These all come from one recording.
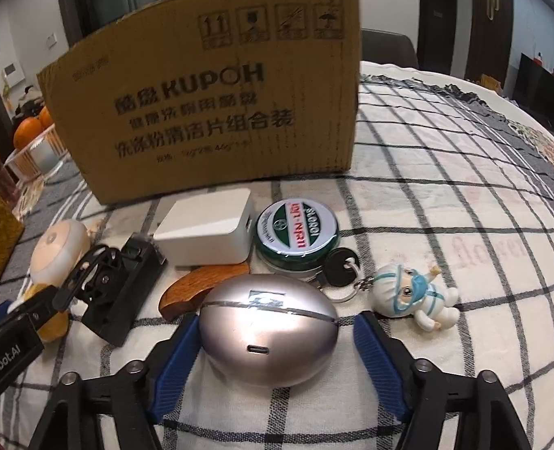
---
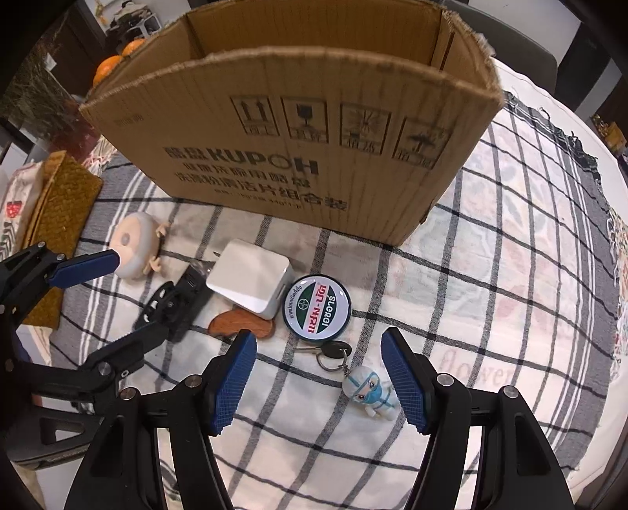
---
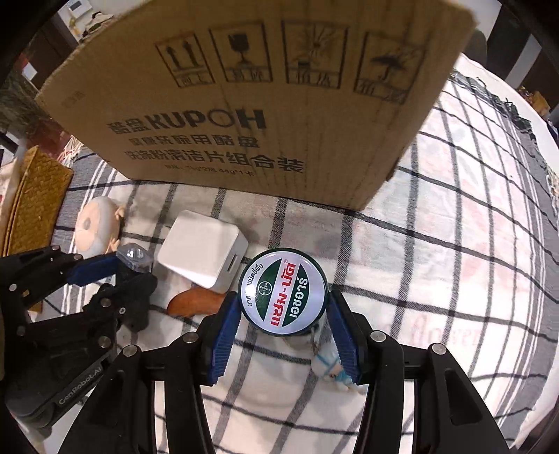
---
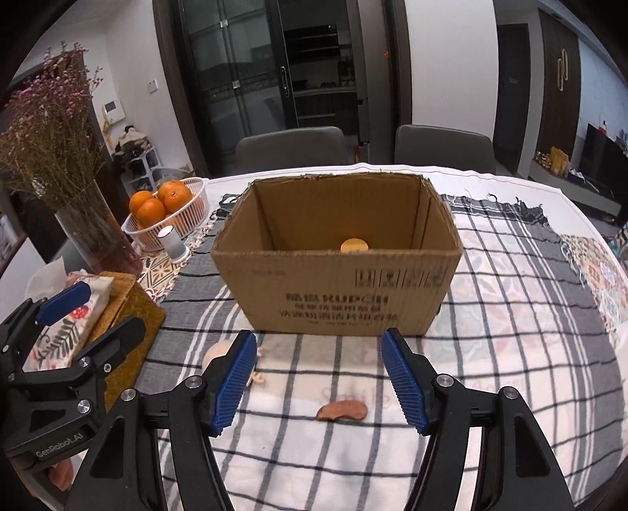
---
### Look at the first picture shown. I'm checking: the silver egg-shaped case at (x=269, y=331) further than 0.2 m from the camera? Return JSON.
{"result": false}

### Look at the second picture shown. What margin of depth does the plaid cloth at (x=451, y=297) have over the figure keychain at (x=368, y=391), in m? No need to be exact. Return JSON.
{"result_m": 0.03}

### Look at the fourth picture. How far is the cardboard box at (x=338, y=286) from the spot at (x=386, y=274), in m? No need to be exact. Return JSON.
{"result_m": 0.05}

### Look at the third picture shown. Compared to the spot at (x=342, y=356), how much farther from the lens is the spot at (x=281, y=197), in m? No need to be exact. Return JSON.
{"result_m": 0.08}

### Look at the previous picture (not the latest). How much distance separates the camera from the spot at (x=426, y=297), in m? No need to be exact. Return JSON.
{"result_m": 0.14}

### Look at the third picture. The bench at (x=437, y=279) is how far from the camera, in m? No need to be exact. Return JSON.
{"result_m": 0.14}

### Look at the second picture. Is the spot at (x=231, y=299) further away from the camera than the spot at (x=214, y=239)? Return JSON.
{"result": false}

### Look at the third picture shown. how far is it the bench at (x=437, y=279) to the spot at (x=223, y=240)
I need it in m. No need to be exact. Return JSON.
{"result_m": 0.17}

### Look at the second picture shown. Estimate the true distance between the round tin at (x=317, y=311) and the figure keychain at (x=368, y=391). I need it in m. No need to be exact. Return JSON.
{"result_m": 0.07}

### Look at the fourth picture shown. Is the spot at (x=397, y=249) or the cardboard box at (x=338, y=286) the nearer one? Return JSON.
{"result": "cardboard box at (x=338, y=286)"}

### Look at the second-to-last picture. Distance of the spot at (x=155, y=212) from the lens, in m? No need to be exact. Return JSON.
{"result_m": 0.17}

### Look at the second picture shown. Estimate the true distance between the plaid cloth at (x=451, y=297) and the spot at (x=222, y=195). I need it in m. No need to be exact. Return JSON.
{"result_m": 0.20}

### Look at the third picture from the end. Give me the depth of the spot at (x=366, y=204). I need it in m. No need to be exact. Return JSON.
{"result_m": 0.13}

